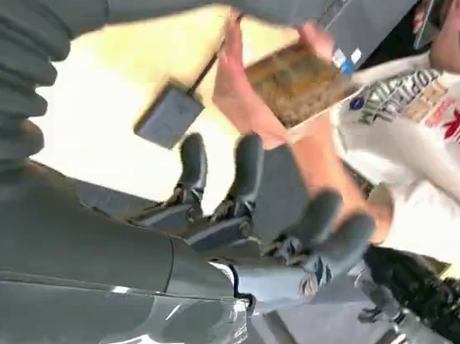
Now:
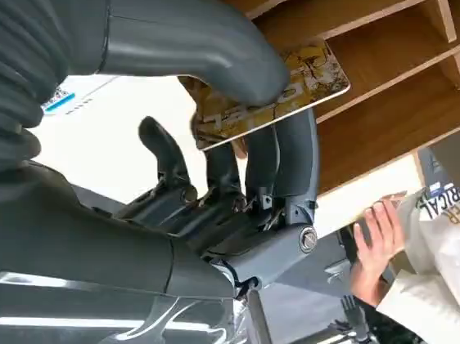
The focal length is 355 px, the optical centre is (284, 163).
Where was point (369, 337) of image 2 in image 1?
[402, 312]
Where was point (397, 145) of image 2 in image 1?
out of view
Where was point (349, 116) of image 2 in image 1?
out of view
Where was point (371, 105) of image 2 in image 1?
out of view
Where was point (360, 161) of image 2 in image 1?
out of view
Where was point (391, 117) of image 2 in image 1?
out of view
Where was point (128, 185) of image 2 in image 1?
out of view
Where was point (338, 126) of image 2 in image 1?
out of view
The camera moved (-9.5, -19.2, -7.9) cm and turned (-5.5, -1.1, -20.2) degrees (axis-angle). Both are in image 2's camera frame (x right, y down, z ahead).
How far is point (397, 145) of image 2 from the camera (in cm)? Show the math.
Same point in image 1: out of view, so can't triangulate
Estimated depth ≈ 16.8 cm
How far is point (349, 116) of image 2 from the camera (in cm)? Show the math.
Same point in image 1: out of view, so can't triangulate
Estimated depth ≈ 18.7 cm
